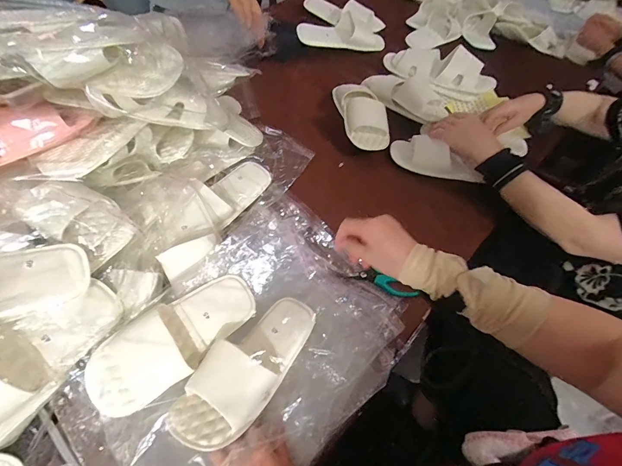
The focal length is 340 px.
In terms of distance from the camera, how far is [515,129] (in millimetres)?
783

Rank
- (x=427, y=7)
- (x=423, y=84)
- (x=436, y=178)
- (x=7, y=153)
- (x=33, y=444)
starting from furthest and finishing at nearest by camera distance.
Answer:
(x=427, y=7), (x=423, y=84), (x=436, y=178), (x=7, y=153), (x=33, y=444)

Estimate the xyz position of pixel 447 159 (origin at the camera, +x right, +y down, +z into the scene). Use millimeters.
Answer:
(285, -153, 710)

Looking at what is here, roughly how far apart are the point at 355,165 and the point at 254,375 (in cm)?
47.4

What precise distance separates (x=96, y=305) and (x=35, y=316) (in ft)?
0.230

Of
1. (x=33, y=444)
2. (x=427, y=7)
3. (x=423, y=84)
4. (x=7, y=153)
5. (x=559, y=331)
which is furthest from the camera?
(x=427, y=7)

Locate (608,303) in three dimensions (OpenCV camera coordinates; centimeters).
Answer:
(63.2, 14.9, 72.2)

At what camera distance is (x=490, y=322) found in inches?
14.95

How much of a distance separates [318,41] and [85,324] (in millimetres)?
904

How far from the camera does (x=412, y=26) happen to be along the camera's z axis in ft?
3.589

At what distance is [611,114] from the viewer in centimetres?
78.9

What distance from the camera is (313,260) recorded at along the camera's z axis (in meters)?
0.581

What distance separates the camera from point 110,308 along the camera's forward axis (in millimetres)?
475

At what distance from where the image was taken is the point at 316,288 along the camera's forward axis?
0.550 metres

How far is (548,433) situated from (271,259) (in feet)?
1.448

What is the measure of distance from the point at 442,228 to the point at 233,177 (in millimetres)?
430

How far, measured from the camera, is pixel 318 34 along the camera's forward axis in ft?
3.151

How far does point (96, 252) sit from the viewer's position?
0.486 metres

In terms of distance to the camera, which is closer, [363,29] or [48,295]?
[48,295]

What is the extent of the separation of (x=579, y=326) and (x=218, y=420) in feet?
1.358

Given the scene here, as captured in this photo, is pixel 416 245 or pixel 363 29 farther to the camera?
pixel 363 29

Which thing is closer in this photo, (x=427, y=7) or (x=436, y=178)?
(x=436, y=178)

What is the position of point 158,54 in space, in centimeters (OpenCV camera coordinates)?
(-21.6, -25.3, 48.1)
